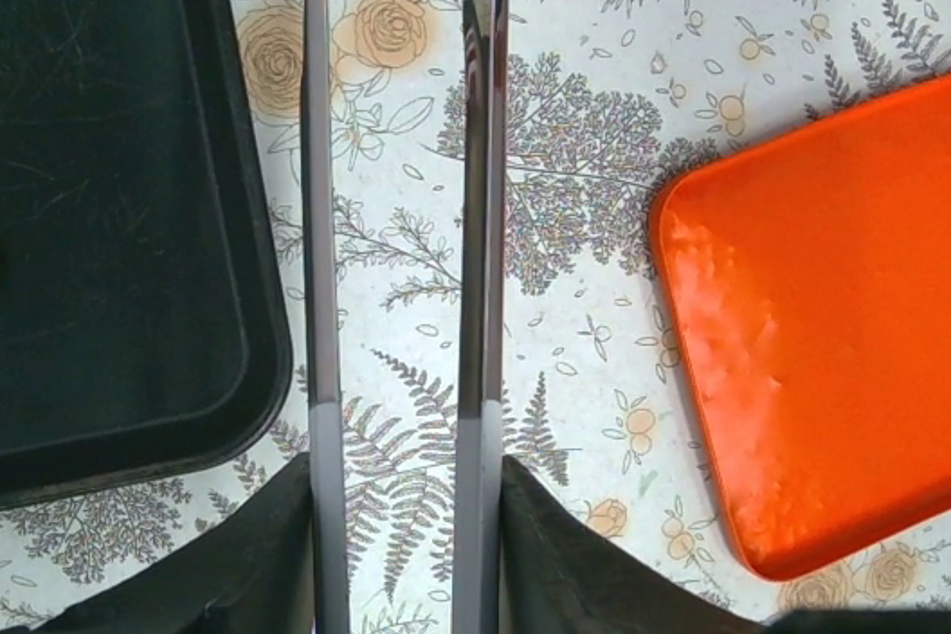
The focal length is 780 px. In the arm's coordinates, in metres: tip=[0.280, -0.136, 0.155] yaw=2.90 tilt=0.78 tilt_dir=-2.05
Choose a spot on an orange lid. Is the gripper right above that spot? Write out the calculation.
Orange lid: at (858, 256)
Spot straight below the gripper: (324, 375)
Offset right in the picture ≈ 0.228 m
Offset up in the picture ≈ 0.048 m
Picture right, in the arm's axes = (cos(yaw), sin(yaw)) = (cos(2.90), sin(2.90)) = (-0.971, 0.239)
Picture up, in the arm's axes = (-sin(yaw), cos(yaw)) = (-0.239, -0.971)
Move = offset right × picture right + offset up × picture up = 0.228 × (-0.971, 0.239) + 0.048 × (-0.239, -0.971) = (-0.233, 0.008) m
Target = tip + move = (0.280, -0.136) + (-0.233, 0.008) = (0.047, -0.128) m
Length of the move = √((-0.233)² + 0.008²) = 0.233 m
Lined up (within 0.02 m)? 0.233 ≥ 0.02, so no
